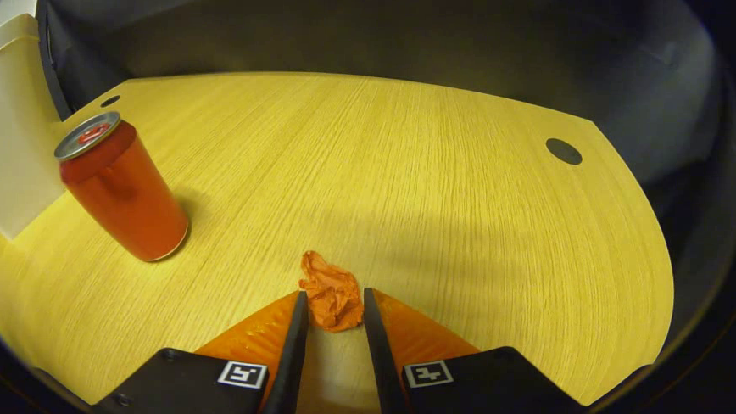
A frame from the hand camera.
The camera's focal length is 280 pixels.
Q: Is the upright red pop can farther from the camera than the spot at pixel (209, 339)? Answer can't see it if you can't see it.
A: No.
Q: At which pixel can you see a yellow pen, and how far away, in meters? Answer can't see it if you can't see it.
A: can't see it
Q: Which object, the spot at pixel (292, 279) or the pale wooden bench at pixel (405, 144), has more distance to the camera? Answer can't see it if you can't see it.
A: The pale wooden bench at pixel (405, 144).
